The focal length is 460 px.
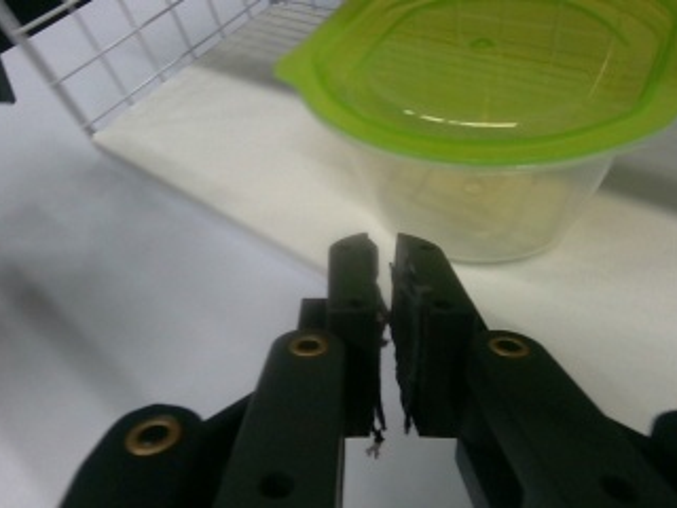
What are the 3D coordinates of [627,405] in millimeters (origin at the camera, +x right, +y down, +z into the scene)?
(76, 40, 121)

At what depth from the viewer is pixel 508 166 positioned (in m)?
0.097

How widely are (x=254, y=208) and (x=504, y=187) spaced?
0.106 meters

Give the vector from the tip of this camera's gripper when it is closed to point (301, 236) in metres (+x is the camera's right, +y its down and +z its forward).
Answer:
(-0.022, -0.013, 0.065)

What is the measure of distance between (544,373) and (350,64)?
0.103m

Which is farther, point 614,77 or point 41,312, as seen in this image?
point 41,312

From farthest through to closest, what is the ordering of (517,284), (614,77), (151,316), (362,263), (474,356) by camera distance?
(151,316)
(517,284)
(614,77)
(362,263)
(474,356)

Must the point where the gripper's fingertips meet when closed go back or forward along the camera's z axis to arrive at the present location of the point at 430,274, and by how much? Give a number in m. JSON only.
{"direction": "back", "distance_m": 0.025}

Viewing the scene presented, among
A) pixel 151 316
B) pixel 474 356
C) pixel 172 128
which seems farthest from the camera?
pixel 172 128

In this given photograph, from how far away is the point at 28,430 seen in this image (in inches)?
6.40

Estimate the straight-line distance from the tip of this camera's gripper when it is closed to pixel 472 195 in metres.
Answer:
0.037

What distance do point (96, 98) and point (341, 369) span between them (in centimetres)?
30.6

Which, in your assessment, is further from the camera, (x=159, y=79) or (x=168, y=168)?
(x=159, y=79)

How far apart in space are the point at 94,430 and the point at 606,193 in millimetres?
199

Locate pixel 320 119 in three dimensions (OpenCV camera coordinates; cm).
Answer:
(-0.5, -3.5, 12.0)

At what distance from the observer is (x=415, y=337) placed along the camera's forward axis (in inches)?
3.10

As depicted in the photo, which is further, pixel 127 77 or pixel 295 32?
pixel 127 77

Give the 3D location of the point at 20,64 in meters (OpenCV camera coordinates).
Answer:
(-0.249, -0.148, 0.355)

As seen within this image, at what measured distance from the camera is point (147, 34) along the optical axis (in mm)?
345

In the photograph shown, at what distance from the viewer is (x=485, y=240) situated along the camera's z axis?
0.142 meters

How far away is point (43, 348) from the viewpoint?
0.603ft

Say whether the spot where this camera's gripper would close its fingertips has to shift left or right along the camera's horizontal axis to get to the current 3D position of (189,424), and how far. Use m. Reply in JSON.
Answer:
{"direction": "left", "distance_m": 0.027}

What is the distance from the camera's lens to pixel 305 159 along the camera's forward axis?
204mm

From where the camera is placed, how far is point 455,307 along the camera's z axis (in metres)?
0.077

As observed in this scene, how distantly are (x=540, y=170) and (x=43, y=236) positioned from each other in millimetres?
229

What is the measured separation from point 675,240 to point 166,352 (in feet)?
0.592

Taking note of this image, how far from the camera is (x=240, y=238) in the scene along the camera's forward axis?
7.96 inches
